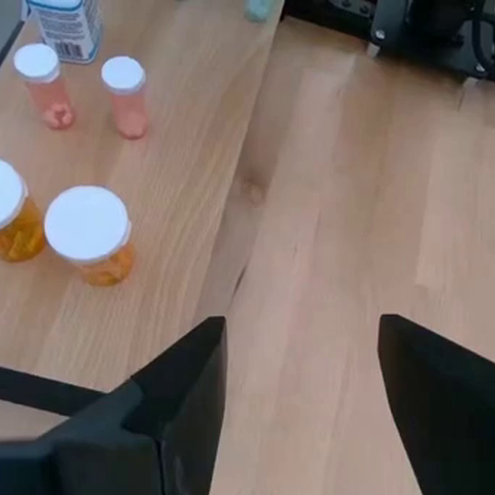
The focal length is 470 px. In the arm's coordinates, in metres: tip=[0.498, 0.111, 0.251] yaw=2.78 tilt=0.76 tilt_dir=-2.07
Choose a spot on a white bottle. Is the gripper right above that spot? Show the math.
White bottle: at (72, 35)
Where the gripper would land: (239, 411)
Gap right in the picture ≈ -0.136 m
Gap up in the picture ≈ 0.255 m
Picture right, in the arm's axes = (cos(yaw), sin(yaw)) = (cos(2.78), sin(2.78)) = (-0.935, 0.354)
Picture up, in the arm's axes = (-sin(yaw), cos(yaw)) = (-0.354, -0.935)
Move = gap right * picture right + gap up * picture up = -0.136 * (-0.935, 0.354) + 0.255 * (-0.354, -0.935) = (0.037, -0.287) m
Target = tip + move = (0.498, 0.111) + (0.037, -0.287) = (0.535, -0.176) m
Length of the move = sqrt(0.037^2 + (-0.287)^2) = 0.289 m
Lined up (within 0.02 m)? 0.289 >= 0.02, so no
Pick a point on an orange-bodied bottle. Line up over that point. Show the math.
Orange-bodied bottle: at (38, 65)
Where the gripper would land: (239, 411)
Gap right in the picture ≈ -0.142 m
Gap up in the picture ≈ 0.200 m
Picture right, in the arm's axes = (cos(yaw), sin(yaw)) = (cos(2.78), sin(2.78)) = (-0.935, 0.354)
Picture up, in the arm's axes = (-sin(yaw), cos(yaw)) = (-0.354, -0.935)
Move = gap right * picture right + gap up * picture up = -0.142 * (-0.935, 0.354) + 0.200 * (-0.354, -0.935) = (0.062, -0.237) m
Target = tip + move = (0.498, 0.111) + (0.062, -0.237) = (0.560, -0.126) m
Length of the move = sqrt(0.062^2 + (-0.237)^2) = 0.245 m
Lined up before the move (within 0.02 m)? 0.245 >= 0.02, so no
